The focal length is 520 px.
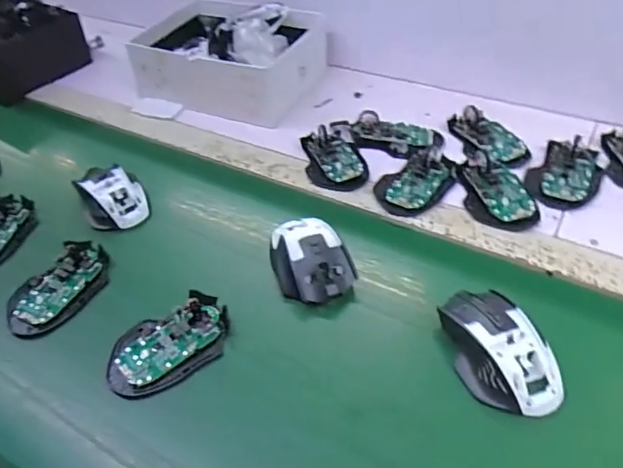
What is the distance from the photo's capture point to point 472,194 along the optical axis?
23.76 inches

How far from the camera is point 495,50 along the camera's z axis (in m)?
0.88

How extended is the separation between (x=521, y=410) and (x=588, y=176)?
32.0cm

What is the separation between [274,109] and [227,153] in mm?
107

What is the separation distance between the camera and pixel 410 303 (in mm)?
497

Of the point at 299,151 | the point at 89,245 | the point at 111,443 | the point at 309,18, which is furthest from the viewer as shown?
the point at 309,18

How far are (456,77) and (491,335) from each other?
597 millimetres

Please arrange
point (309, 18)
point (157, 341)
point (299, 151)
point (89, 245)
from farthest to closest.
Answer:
point (309, 18) > point (299, 151) > point (89, 245) > point (157, 341)

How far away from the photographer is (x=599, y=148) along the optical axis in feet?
2.15

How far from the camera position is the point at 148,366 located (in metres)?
0.43

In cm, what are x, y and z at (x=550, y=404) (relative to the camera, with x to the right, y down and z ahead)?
(18.3, 13.1, 41.3)

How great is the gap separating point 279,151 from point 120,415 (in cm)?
38.0

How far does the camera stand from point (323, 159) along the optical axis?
64.9cm

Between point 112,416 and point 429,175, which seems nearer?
point 112,416

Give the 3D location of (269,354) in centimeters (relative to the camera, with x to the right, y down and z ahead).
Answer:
(-3.8, 10.7, 45.7)

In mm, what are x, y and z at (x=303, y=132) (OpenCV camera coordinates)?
(-12, -136, 700)

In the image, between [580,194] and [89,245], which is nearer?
[89,245]

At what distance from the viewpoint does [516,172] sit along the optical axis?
62.7 cm

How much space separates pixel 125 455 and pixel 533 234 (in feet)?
1.46

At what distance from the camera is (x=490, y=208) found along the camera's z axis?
0.57 meters

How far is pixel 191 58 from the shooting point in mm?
715

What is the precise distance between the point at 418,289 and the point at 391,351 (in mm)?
73

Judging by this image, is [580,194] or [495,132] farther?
[495,132]
